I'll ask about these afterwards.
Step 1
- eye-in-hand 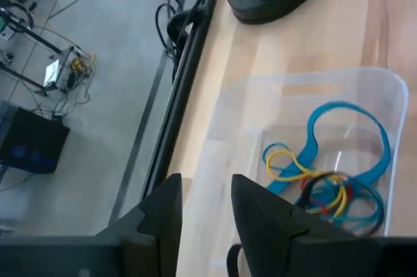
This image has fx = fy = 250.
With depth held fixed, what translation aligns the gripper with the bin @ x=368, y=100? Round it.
16 centimeters to the right / 1 centimeter up
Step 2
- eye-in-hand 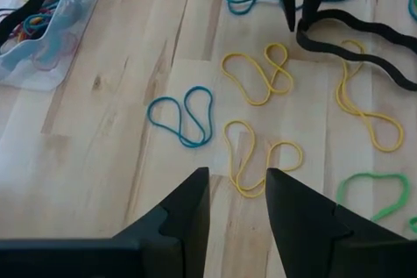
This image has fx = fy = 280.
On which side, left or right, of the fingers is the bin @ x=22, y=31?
Left
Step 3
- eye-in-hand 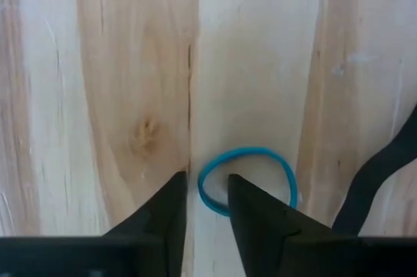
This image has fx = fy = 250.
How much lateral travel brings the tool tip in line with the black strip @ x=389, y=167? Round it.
6 centimeters to the right
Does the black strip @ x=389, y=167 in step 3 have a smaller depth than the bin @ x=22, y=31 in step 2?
Yes
